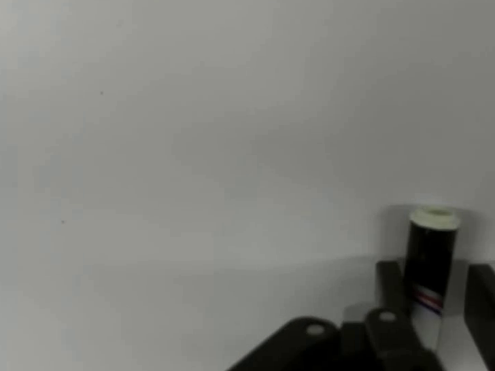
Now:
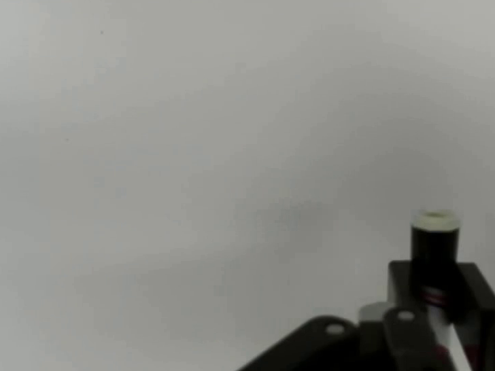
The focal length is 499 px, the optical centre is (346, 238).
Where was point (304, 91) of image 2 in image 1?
[358, 165]
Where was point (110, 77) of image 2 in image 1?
[113, 148]
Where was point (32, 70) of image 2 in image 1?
[16, 141]
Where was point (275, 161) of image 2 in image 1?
[319, 249]
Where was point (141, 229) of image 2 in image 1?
[155, 327]
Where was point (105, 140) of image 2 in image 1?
[109, 225]
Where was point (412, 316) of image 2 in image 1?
on the gripper
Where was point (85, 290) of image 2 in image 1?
out of view
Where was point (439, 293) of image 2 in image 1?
moved
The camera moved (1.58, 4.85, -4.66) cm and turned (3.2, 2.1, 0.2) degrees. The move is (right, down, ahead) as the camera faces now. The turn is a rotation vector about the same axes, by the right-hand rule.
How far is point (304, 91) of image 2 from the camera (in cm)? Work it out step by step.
Same point in image 1: (358, 165)
Lens distortion: small
Corrected for the turn = (358, 165) rotated by (-3.2, -2.1, -0.2) degrees = (339, 193)
Shift in y = 193 - 91 = 102 px
Pixels from centre = 193 - 238 = -45 px
Depth = (focal length * move down - pixels from centre * move ahead) / shift = (499 * 4.85 - (-45) * (-4.66)) / 102 = (2420.15 - 209.7) / 102 = 2210.45 / 102 = 21.7 cm
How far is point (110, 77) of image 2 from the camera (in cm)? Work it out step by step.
Same point in image 1: (113, 148)
Lens distortion: small
Corrected for the turn = (113, 148) rotated by (-3.2, -2.1, -0.2) degrees = (92, 176)
Shift in y = 176 - 77 = 99 px
Pixels from centre = 176 - 238 = -62 px
Depth = (focal length * move down - pixels from centre * move ahead) / shift = (499 * 4.85 - (-62) * (-4.66)) / 99 = (2420.15 - 288.92) / 99 = 2131.23 / 99 = 21.5 cm
